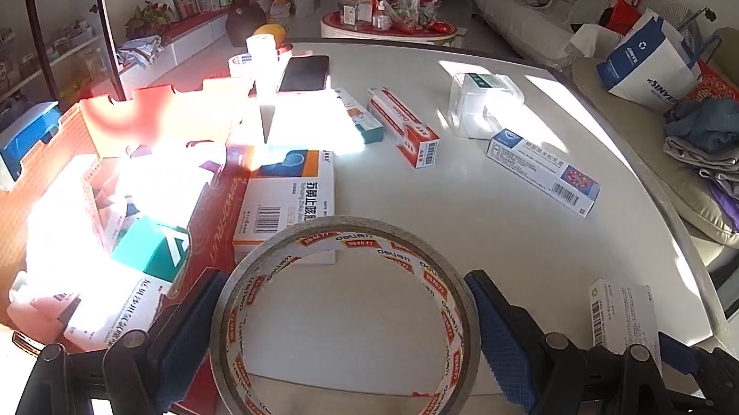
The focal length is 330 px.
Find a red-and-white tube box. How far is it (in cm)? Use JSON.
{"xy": [402, 126], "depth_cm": 34.7}
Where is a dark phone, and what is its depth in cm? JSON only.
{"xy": [303, 73], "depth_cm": 51.6}
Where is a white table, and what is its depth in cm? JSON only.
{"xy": [455, 239], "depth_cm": 26.6}
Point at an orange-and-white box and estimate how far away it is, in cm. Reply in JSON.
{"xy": [291, 197], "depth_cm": 26.5}
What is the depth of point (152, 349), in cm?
6.3
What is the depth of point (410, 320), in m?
0.211
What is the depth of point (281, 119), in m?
0.412
